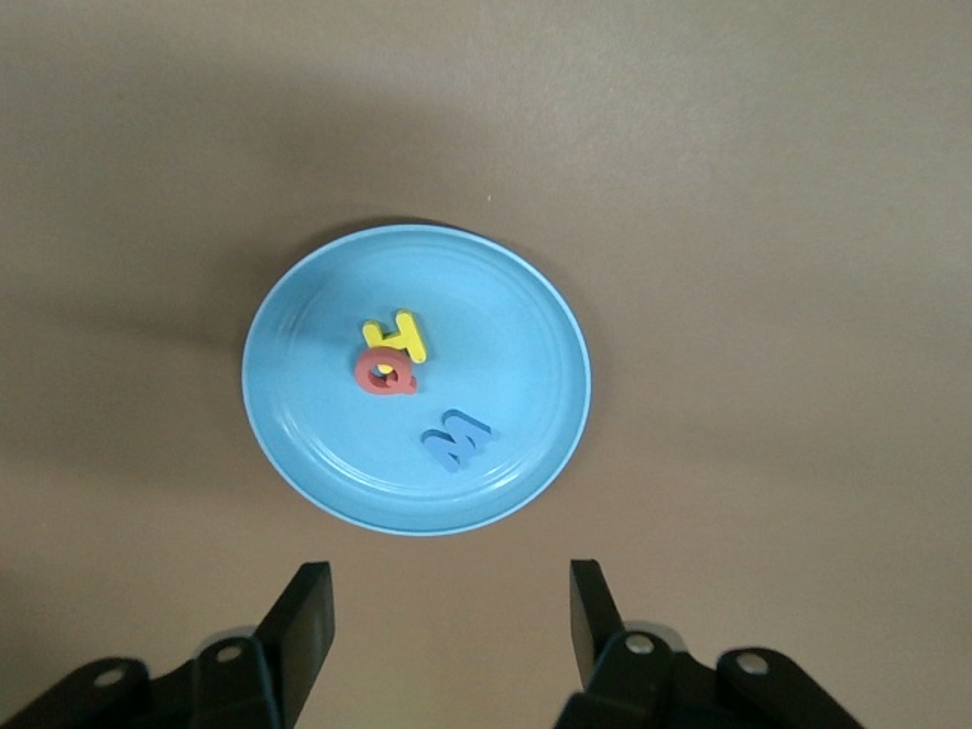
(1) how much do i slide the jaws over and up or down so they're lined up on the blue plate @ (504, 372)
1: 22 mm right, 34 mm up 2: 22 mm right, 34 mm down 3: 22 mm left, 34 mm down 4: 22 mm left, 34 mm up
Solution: 1
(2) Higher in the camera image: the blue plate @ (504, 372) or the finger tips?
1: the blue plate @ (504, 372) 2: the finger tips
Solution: 1
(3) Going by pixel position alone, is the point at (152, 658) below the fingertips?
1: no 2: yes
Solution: 2
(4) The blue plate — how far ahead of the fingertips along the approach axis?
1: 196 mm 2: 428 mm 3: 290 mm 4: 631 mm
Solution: 1
